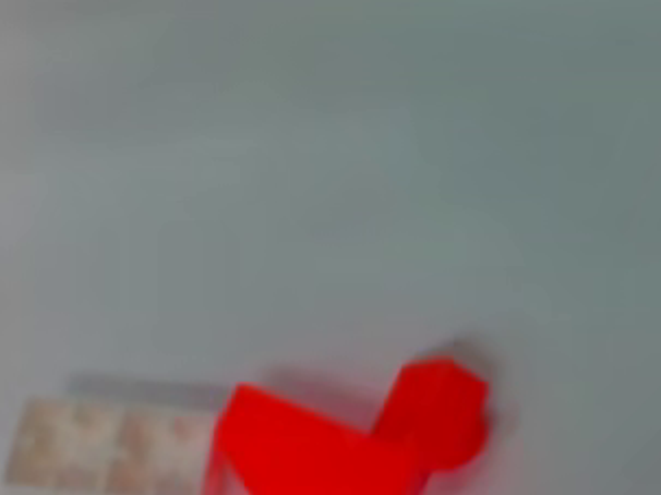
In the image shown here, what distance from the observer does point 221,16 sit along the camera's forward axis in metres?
0.256

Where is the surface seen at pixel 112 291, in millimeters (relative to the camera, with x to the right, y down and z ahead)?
(-37, 7, 233)

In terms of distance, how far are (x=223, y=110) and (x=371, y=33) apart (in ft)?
0.102

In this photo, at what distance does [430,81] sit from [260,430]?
0.075 metres

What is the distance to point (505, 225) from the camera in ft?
0.746

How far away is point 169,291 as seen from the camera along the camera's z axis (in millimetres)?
232

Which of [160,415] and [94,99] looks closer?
[160,415]

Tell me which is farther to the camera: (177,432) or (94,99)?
(94,99)

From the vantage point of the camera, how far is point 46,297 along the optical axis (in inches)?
9.24

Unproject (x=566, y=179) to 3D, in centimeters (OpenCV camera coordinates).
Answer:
(4.1, -1.2, 22.9)

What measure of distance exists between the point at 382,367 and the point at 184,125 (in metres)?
0.061

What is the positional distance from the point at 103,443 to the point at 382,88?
0.081 meters

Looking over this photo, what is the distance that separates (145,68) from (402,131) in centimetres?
5.1

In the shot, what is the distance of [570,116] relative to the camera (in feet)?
0.769

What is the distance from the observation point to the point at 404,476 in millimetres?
200

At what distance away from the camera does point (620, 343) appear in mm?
215

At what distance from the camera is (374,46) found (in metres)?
0.247

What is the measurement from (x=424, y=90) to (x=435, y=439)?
0.070 meters

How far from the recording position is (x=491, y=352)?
217 mm

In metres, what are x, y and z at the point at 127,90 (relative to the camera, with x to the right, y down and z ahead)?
(-0.038, -0.029, 0.252)
